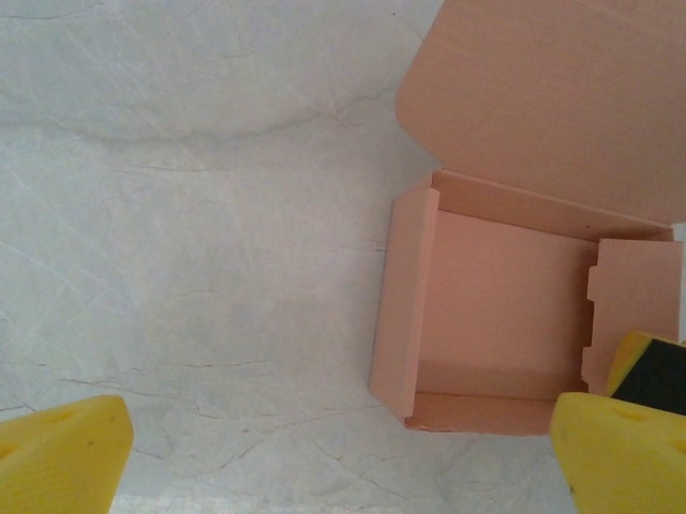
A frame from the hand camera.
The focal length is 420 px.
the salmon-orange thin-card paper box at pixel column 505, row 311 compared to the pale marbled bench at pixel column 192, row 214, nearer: pale marbled bench
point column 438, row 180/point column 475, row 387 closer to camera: point column 438, row 180
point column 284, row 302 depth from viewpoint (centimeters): 20.5
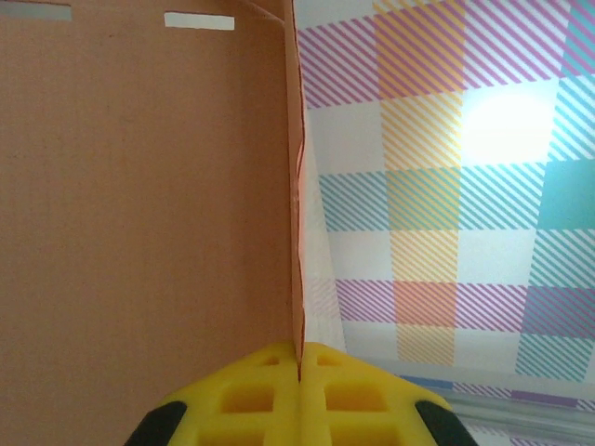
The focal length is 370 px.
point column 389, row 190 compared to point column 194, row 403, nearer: point column 194, row 403
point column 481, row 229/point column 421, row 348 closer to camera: point column 481, row 229
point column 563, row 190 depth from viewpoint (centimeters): 41.0
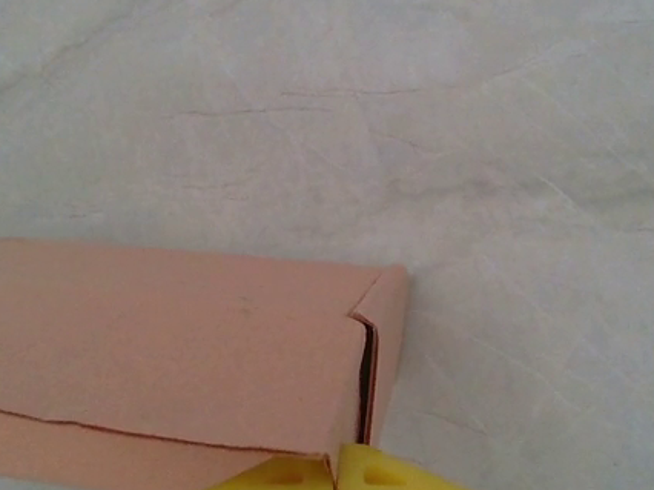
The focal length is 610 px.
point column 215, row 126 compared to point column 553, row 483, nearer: point column 553, row 483
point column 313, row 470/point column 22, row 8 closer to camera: point column 313, row 470
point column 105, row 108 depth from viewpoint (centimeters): 26.3
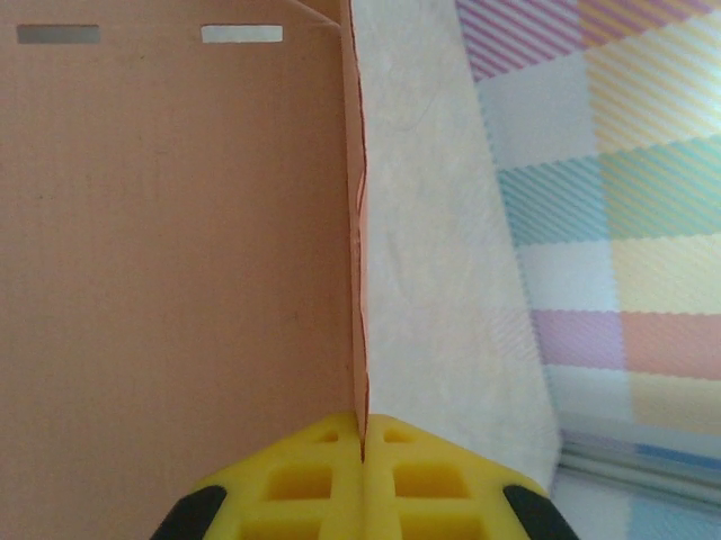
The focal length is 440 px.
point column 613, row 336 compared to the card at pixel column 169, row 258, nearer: card at pixel column 169, row 258
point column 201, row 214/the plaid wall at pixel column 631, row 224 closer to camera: point column 201, row 214
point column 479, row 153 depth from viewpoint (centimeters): 37.8
